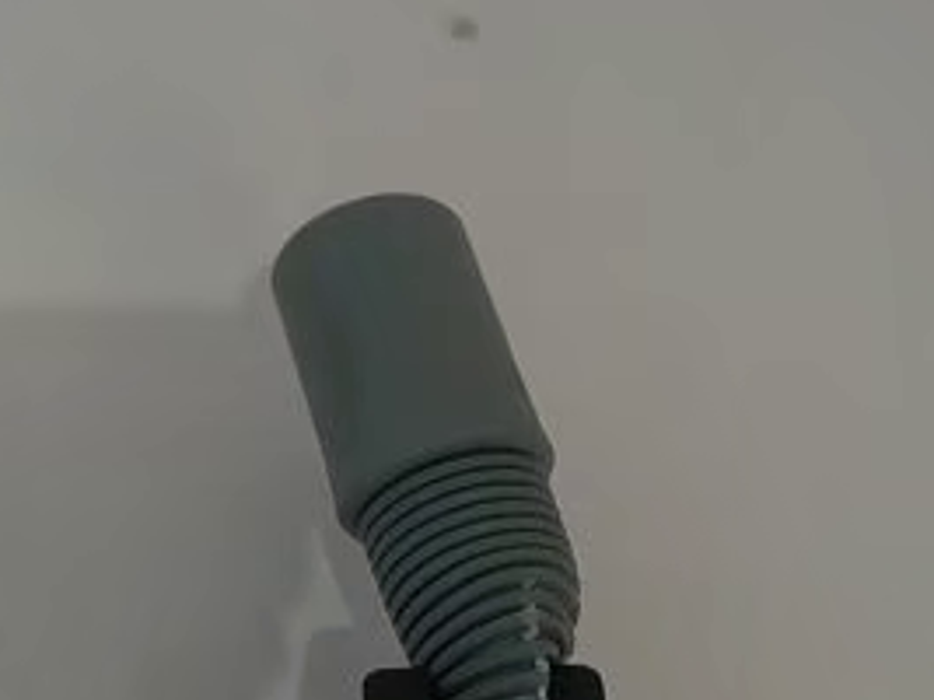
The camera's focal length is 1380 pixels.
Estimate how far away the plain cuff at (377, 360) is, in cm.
18.7
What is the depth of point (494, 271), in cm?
25.2
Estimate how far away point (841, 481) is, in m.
0.238
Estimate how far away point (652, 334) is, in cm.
24.9
